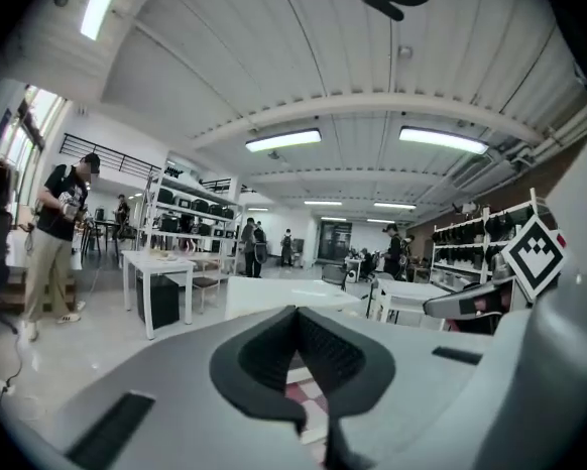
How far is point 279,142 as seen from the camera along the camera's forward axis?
77.52 inches

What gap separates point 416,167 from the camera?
8.101ft

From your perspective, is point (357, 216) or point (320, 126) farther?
point (357, 216)

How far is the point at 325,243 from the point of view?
192.59 inches

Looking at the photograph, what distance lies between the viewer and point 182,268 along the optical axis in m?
1.394

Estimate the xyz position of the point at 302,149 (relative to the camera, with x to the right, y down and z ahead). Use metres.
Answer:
(0.163, -1.652, 2.693)

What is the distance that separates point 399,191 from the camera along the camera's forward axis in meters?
3.575

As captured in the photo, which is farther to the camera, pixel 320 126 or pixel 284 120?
pixel 320 126

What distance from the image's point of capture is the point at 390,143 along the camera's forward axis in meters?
2.022

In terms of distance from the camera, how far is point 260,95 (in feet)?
4.845

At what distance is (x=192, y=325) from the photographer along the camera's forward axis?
145.3 centimetres

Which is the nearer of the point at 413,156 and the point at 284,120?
the point at 284,120

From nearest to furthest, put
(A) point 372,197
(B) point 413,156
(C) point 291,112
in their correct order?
(C) point 291,112, (B) point 413,156, (A) point 372,197

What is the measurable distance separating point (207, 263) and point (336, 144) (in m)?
2.962

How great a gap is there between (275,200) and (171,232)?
128.93 inches

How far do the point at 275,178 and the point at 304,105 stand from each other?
245.6 cm

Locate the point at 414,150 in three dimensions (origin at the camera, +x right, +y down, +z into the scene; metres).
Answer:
(2.092, -1.464, 2.003)

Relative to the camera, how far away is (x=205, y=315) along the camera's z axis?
5.758 feet

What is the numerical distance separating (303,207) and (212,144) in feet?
10.450

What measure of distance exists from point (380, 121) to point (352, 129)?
17.35 inches

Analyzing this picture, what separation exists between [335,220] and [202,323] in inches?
172.56

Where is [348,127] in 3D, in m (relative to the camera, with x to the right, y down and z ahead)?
(0.819, -1.610, 1.904)

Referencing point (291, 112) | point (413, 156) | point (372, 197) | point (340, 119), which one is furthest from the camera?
point (372, 197)
